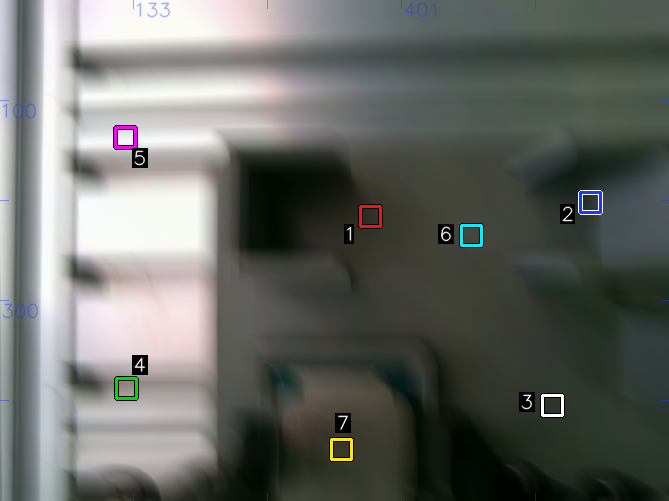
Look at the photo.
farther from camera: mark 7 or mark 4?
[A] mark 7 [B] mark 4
B
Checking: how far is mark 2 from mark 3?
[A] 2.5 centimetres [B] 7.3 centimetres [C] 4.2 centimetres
B
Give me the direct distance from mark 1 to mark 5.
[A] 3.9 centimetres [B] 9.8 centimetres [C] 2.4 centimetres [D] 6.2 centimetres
B
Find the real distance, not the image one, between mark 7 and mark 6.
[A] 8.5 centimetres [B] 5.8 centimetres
A
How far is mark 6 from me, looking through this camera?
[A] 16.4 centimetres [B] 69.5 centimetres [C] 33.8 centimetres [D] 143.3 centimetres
A
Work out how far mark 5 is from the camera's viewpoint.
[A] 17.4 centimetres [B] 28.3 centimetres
A
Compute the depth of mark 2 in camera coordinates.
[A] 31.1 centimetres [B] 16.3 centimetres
B
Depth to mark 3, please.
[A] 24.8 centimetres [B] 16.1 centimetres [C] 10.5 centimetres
B
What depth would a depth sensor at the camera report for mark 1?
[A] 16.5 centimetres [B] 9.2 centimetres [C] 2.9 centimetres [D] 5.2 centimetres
A
